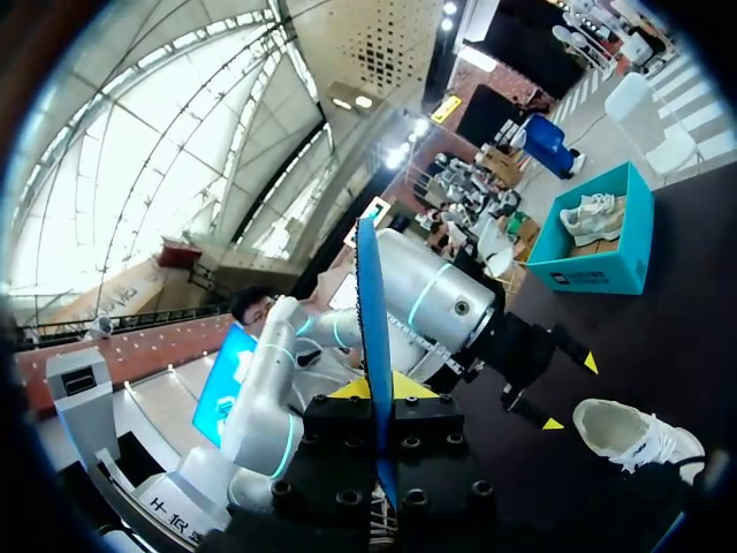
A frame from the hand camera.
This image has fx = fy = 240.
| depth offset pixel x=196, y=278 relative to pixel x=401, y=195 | -2.4 metres |
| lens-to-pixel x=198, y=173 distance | 3.3 metres |
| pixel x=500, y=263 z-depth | 2.1 metres |
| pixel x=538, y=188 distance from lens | 3.1 metres |
